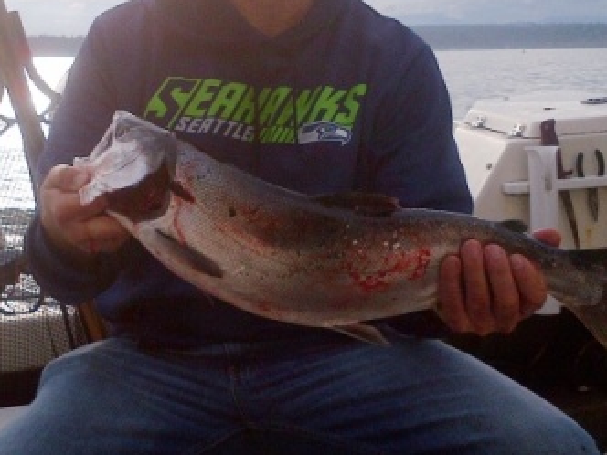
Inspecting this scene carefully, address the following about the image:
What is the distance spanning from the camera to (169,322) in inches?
102

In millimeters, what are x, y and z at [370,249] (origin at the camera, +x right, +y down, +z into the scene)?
(146, 48, 2199)

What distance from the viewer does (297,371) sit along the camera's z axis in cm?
245

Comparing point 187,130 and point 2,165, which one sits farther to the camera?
point 2,165

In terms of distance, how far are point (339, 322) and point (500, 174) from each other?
1490 mm

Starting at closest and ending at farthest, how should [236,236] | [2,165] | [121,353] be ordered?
[236,236] < [121,353] < [2,165]

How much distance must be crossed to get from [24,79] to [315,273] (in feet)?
5.03

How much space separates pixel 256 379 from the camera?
2436 mm

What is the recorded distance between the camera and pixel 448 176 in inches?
105

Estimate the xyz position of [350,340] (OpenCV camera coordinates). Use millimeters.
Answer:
(119, 290, 2570)

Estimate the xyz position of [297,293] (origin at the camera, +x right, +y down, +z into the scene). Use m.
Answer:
(-0.01, 0.14, 2.18)

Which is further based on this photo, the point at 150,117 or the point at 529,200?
the point at 529,200

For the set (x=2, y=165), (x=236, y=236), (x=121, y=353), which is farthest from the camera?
(x=2, y=165)

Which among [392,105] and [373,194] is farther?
[392,105]

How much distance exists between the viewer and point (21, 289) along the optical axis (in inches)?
133

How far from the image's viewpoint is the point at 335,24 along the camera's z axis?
9.26 feet

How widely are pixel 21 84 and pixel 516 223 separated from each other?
175 centimetres

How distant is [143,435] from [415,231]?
77cm

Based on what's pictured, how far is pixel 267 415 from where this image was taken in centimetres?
239

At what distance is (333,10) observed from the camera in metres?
2.80

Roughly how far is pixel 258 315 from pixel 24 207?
4.73 feet

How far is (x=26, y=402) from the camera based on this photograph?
332 centimetres

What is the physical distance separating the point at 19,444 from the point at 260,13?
4.41 ft
